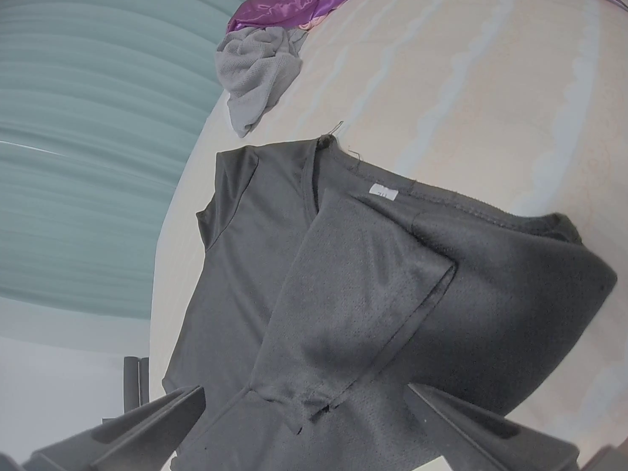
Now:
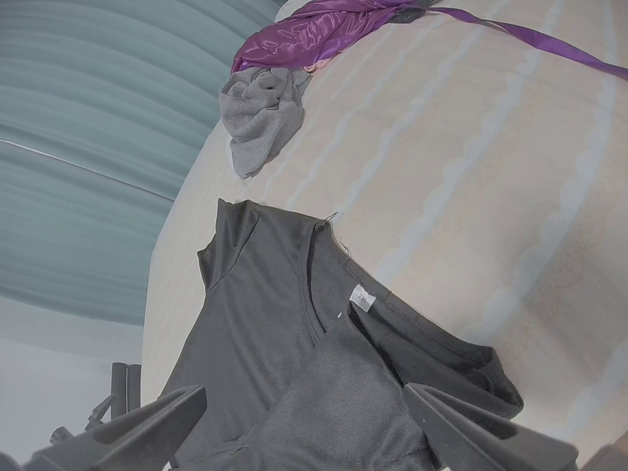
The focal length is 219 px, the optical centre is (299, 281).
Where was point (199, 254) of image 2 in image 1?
[199, 215]
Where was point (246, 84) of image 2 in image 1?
[241, 40]
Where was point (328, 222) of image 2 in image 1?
[333, 136]
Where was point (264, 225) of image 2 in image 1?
[265, 164]
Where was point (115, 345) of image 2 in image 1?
[125, 339]
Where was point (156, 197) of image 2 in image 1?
[159, 185]
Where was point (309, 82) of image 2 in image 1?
[305, 38]
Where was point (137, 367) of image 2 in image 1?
[147, 358]
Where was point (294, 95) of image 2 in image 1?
[290, 50]
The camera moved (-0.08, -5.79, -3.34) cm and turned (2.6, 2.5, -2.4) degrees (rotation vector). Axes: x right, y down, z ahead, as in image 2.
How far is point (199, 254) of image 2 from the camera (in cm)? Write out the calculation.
Match in image 1: (199, 215)
Lens distortion: too large to triangulate
Depth by eye ≈ 38.4 cm
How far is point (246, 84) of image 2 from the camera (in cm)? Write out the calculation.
Match in image 1: (241, 40)
Lens distortion: too large to triangulate
Depth by eye ≈ 28.3 cm
